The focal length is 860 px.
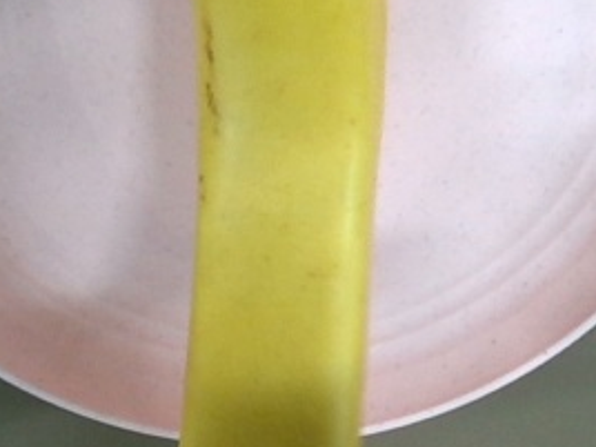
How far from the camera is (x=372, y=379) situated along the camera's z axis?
221mm

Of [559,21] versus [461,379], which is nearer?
[559,21]

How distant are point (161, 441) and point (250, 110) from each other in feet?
0.481

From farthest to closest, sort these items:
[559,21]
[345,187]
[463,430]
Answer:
[463,430] > [559,21] > [345,187]

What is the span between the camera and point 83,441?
0.813 ft

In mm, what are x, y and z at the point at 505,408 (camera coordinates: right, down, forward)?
(62, 55, 253)

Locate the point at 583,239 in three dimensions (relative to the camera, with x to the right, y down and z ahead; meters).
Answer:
(0.068, 0.004, 0.204)

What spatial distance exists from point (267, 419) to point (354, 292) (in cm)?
2.5

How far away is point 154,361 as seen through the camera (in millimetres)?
214

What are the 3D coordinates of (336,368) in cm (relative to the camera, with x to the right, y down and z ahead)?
(0.6, 2.3, 13.8)

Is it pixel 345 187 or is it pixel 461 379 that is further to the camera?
pixel 461 379

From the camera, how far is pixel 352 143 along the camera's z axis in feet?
0.440

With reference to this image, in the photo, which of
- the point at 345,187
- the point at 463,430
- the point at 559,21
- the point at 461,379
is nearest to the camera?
the point at 345,187

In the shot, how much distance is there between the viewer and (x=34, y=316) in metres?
0.203

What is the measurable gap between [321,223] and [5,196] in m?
0.088

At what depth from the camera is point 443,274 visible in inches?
8.40

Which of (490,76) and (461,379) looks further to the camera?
(461,379)

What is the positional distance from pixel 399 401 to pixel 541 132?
0.077 metres

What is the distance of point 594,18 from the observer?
0.183m

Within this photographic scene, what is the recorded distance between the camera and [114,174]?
0.642 feet

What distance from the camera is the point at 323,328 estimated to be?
13.7cm

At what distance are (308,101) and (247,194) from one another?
1.7 centimetres

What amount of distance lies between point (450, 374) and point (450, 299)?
0.020 metres
